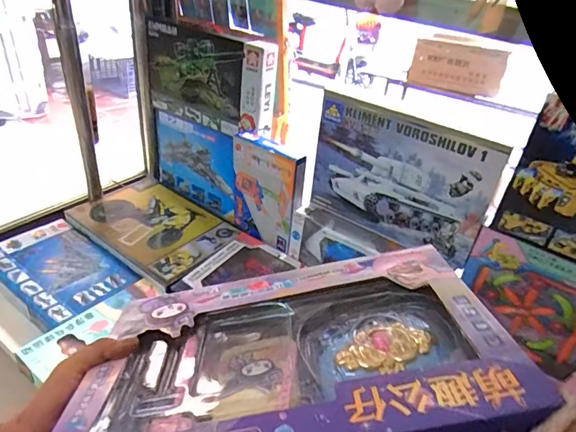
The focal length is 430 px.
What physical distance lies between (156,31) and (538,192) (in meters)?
1.19

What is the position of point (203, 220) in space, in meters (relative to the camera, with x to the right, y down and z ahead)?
(-0.280, 0.015, 1.428)

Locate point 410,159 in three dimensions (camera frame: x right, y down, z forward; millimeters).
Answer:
(292, -134, 1021)

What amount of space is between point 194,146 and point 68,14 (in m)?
0.52

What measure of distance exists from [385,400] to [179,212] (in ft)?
4.12

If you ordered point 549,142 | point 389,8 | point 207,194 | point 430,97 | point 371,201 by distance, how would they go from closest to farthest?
point 389,8 < point 549,142 < point 371,201 < point 207,194 < point 430,97

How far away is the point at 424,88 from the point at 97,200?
1.89 m

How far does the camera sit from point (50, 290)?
1.16 metres

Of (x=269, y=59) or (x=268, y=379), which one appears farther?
(x=269, y=59)

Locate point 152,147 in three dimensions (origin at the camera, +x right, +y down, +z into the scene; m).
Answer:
(-0.513, -0.260, 1.626)

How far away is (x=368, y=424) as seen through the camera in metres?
0.26

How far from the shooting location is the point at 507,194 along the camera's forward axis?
3.071 ft

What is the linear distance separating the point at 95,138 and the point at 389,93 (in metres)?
1.76

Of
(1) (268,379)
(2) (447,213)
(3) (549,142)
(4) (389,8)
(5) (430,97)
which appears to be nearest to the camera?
(1) (268,379)

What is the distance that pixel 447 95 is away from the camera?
7.895 ft

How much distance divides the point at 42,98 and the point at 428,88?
83.23 inches

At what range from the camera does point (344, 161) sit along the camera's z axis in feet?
3.76

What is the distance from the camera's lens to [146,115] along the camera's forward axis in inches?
62.23

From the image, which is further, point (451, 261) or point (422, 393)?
point (451, 261)

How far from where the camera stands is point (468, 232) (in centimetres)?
102.3

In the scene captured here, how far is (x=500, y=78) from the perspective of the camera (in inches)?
88.80

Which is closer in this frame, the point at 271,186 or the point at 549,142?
the point at 549,142

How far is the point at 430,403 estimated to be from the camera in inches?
10.63
